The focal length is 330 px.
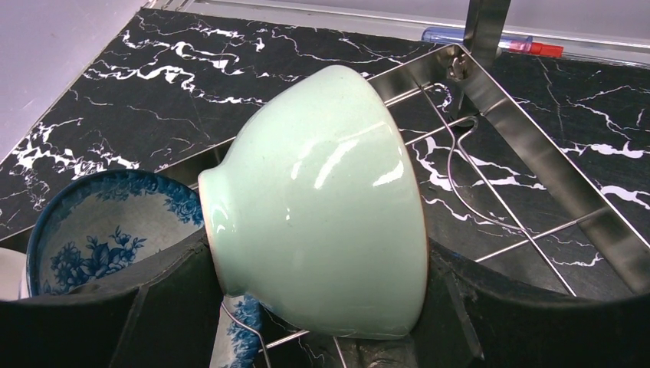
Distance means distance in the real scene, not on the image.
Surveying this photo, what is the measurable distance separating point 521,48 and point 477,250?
190mm

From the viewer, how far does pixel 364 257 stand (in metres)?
0.088

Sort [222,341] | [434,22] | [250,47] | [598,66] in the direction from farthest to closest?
[250,47]
[434,22]
[598,66]
[222,341]

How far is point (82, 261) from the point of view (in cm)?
15.3

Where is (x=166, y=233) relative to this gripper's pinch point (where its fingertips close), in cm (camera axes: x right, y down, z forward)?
(-8.9, 1.0, 4.9)

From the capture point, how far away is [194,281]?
0.102m

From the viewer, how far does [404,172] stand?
0.282ft

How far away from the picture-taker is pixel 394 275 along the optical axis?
91mm

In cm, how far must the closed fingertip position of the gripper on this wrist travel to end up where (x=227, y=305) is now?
8.7

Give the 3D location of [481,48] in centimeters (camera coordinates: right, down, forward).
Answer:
(10.7, -9.1, 21.6)

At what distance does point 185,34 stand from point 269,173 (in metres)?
0.400

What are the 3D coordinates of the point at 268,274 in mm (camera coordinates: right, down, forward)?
(-14, 25, 94)

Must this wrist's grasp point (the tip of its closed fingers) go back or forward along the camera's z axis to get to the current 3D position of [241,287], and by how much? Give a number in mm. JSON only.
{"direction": "back", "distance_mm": 45}

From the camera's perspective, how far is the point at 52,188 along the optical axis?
0.338m

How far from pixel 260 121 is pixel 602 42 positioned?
335 millimetres

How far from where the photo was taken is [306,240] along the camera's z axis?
8.8cm

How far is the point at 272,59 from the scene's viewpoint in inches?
13.85

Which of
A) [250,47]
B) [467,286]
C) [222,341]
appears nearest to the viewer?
[467,286]

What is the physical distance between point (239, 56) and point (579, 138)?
0.324 m

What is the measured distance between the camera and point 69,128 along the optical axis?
377 millimetres

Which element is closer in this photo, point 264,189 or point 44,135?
point 264,189

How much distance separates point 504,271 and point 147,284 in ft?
0.683

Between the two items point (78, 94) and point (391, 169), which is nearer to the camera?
point (391, 169)

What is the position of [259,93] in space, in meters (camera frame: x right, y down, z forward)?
(-0.060, -0.093, 0.332)

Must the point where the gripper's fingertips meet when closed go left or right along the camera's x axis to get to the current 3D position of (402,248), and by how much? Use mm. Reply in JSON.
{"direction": "right", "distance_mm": 25}

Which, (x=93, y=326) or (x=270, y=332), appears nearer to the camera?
(x=93, y=326)

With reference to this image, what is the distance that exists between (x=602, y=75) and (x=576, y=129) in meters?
0.058
